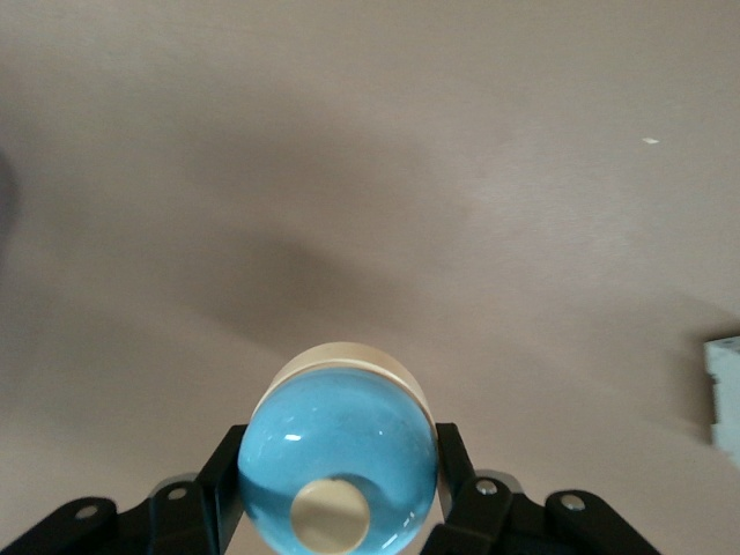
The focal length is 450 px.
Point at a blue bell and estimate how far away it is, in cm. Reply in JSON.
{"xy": [340, 481], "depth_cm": 11.0}
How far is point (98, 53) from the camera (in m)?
0.250
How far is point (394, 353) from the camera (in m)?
0.279
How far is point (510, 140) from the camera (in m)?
0.248
